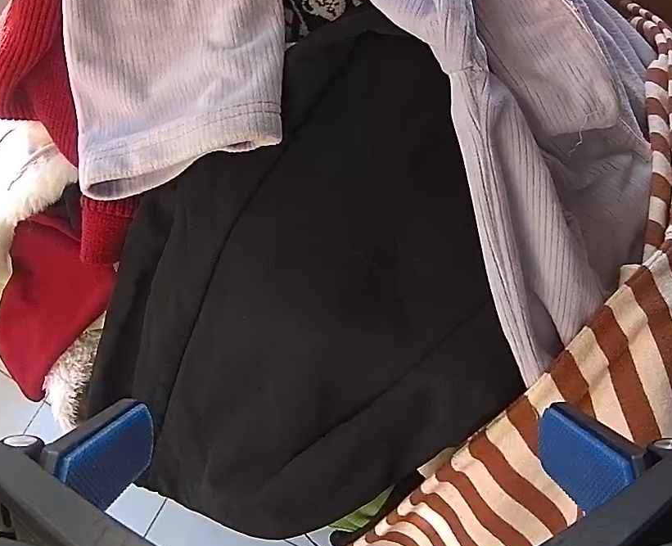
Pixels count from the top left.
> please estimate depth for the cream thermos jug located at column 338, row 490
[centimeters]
I can't spot any cream thermos jug.
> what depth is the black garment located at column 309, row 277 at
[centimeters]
33.7 centimetres
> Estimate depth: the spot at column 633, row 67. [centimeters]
43.9 centimetres
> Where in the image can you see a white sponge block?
I don't see a white sponge block.
